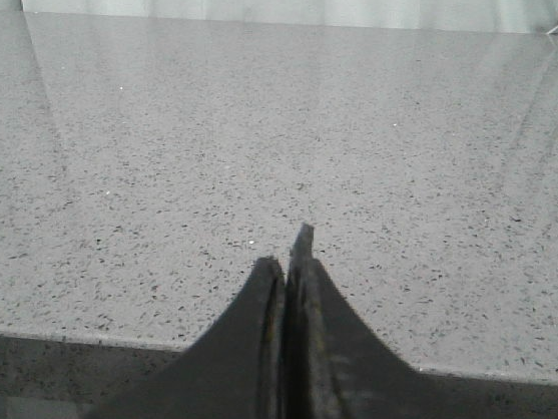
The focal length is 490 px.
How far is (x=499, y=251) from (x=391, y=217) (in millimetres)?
57

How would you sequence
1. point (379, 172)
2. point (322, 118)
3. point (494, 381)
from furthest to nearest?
point (322, 118) → point (379, 172) → point (494, 381)

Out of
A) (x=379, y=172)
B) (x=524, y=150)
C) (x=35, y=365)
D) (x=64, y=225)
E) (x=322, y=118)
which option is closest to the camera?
(x=35, y=365)

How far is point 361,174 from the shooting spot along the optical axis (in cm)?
31.6

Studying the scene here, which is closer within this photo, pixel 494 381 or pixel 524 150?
pixel 494 381

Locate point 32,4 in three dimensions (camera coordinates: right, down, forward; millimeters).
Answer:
(-389, -324, 777)

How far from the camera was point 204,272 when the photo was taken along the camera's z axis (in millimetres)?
231

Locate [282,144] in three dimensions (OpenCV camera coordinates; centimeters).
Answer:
(0.2, -4.7, 35.5)

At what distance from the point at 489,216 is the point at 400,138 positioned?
0.11 m

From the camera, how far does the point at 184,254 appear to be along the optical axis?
24.3cm

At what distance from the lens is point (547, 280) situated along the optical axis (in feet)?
0.75

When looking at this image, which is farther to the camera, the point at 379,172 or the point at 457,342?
the point at 379,172

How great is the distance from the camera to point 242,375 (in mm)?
69

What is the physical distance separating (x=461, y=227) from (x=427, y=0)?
55.0 centimetres

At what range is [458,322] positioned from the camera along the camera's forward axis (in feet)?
0.67

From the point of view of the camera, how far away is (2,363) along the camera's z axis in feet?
0.67

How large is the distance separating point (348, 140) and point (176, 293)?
0.19 meters

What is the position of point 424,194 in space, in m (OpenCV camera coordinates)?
(0.088, -0.009, 0.294)

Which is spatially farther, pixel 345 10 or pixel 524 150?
pixel 345 10

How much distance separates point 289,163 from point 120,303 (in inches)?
6.06

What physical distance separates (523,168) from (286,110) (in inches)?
7.50

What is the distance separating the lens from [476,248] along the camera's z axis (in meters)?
0.25

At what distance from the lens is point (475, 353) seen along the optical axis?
19.1cm
